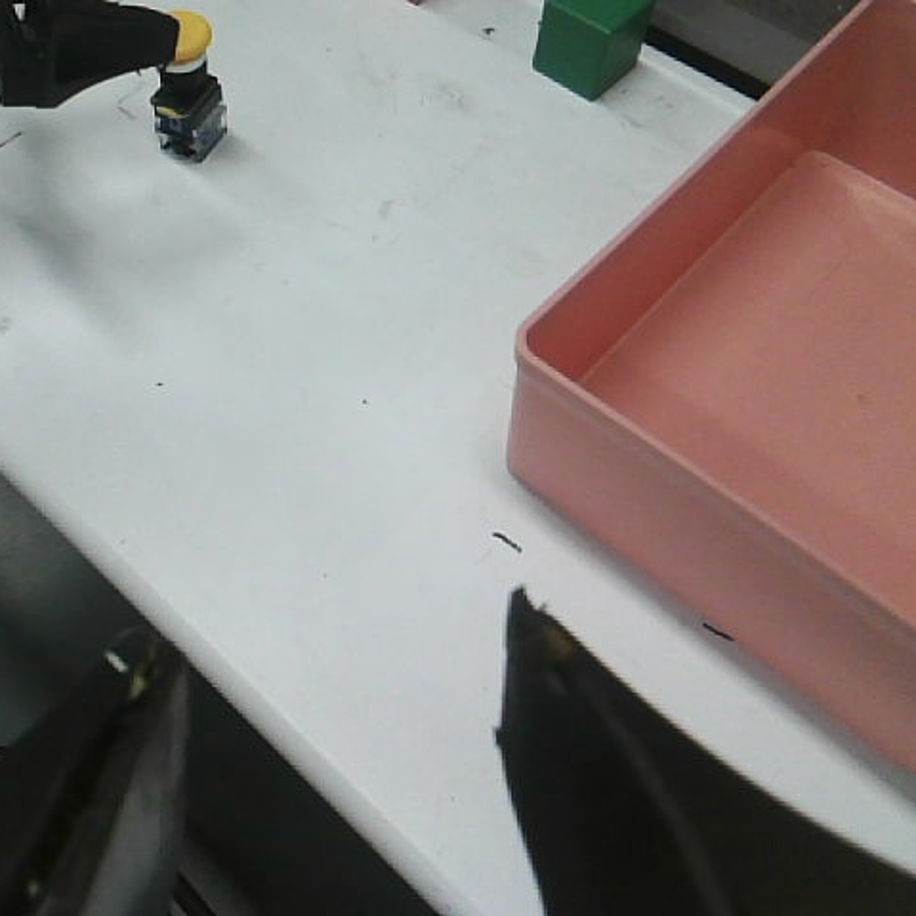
For alignment with the pink bin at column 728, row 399, the direction of travel is right.
Along the gripper's pointing direction, the pink bin lies ahead of the fingertips by 350 millimeters.
